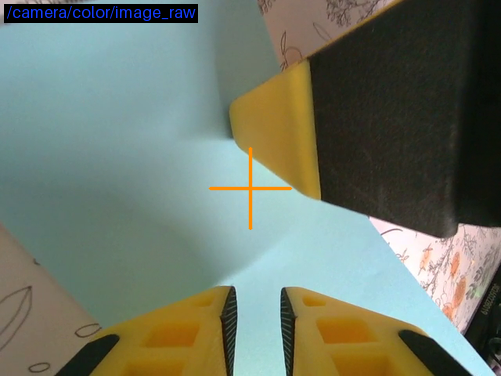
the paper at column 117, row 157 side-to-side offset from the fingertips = 1.5 inches left
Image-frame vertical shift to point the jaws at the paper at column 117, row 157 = up
